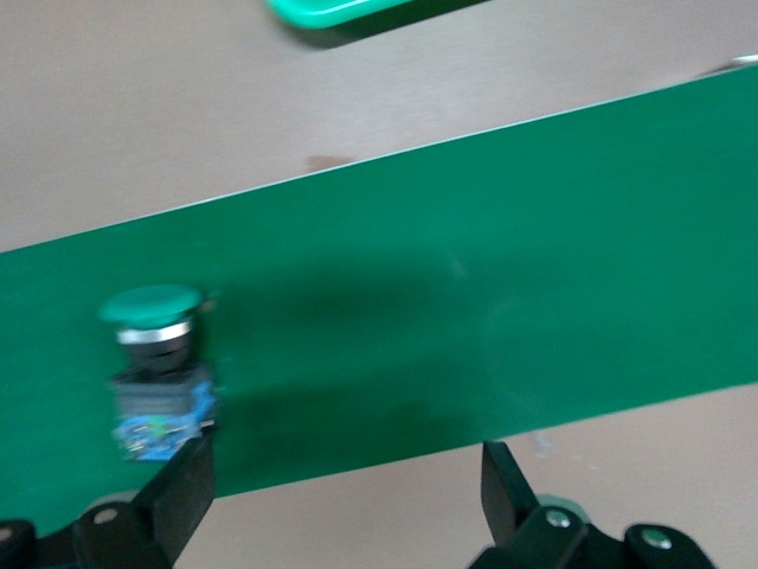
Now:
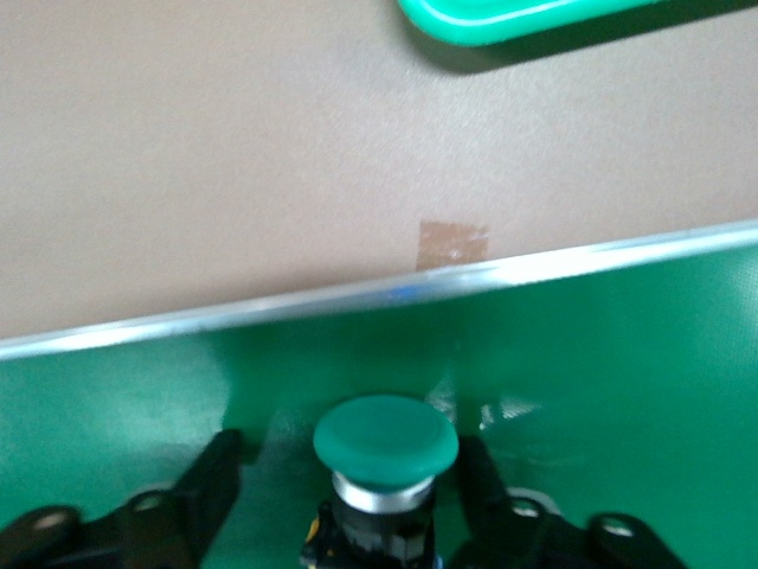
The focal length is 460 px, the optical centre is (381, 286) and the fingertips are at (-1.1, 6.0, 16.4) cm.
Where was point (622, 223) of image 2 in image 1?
[433, 141]
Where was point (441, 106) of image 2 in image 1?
[310, 72]
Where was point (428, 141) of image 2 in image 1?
[305, 98]
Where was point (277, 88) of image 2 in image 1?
[194, 65]
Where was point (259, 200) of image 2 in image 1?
[190, 149]
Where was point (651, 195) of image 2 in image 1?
[461, 126]
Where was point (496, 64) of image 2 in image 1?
[346, 41]
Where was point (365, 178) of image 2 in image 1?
[264, 127]
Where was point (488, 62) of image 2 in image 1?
[339, 39]
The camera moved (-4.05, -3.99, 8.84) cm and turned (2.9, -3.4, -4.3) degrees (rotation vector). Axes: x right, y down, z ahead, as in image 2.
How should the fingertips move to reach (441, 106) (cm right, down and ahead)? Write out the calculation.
Match in image 1: (310, 72)
Lens distortion: small
With the camera's turn undone = (310, 72) rotated by (-2.9, 3.4, 4.3) degrees = (354, 97)
Disparity in x = 354 - 441 = -87 px
Pixels from centre = 354 - 381 = -27 px
Depth = (focal length × move right - pixels from centre × move ahead) / disparity = (460 × (-4.05) - (-27) × 8.84) / (-87) = (-1863 - (-238.68)) / (-87) = -1624.32 / (-87) = 18.7 cm
Right of the camera = (x - centre x) × depth / focal length = (441 - 381) × 18.7 / 460 = 2.4 cm
Down from the camera = (y - centre y) × depth / focal length = (106 - 286) × 18.7 / 460 = -7.3 cm
Offset = (right, down, depth) - fingertips = (2.4, -7.3, 18.7) - (-1.1, 6.0, 16.4) = (3.5, -13.3, 2.3) cm
Would closing now pinch that exact spot? no
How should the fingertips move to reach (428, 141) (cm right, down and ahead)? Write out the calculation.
Match in image 1: (305, 98)
Lens distortion: small
With the camera's turn undone = (305, 98) rotated by (-2.9, 3.4, 4.3) degrees = (347, 122)
Disparity in x = 347 - 428 = -81 px
Pixels from centre = 347 - 381 = -34 px
Depth = (focal length × move right - pixels from centre × move ahead) / disparity = (460 × (-4.05) - (-34) × 8.84) / (-81) = (-1863 - (-300.56)) / (-81) = -1562.44 / (-81) = 19.3 cm
Right of the camera = (x - centre x) × depth / focal length = (428 - 381) × 19.3 / 460 = 2.0 cm
Down from the camera = (y - centre y) × depth / focal length = (141 - 286) × 19.3 / 460 = -6.1 cm
Offset = (right, down, depth) - fingertips = (2.0, -6.1, 19.3) - (-1.1, 6.0, 16.4) = (3.1, -12.1, 2.9) cm
Would closing now pinch that exact spot? no
